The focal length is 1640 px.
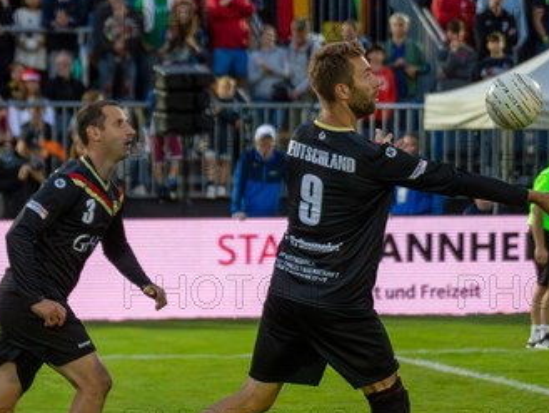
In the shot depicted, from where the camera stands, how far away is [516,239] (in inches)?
774

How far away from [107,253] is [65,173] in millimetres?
740

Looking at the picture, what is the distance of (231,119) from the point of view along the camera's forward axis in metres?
22.0

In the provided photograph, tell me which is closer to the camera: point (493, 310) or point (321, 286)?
point (321, 286)

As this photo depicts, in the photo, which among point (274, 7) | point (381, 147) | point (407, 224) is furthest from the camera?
point (274, 7)

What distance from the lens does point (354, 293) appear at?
7768 millimetres

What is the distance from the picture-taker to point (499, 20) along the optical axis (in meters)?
23.2

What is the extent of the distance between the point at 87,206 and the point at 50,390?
5492mm

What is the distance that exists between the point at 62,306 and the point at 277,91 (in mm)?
14291

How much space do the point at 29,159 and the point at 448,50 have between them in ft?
20.5

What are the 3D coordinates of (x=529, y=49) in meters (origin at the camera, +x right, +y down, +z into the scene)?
(3.71, -2.28, 23.78)

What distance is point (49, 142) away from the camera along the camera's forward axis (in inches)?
840

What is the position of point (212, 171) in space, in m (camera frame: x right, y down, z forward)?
(-0.83, -0.47, 21.93)

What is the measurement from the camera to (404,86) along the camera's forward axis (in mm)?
23218

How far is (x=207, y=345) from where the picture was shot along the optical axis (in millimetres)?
16884

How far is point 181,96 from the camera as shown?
67.8 feet

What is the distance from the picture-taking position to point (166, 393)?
13.4 meters

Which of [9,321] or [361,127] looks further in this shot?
[361,127]

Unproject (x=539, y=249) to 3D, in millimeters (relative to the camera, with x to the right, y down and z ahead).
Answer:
(2541, 416, 15693)

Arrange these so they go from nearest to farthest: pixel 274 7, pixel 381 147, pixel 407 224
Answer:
pixel 381 147
pixel 407 224
pixel 274 7

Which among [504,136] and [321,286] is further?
[504,136]

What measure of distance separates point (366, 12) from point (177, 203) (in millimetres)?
5138

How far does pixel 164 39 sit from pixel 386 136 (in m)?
14.4
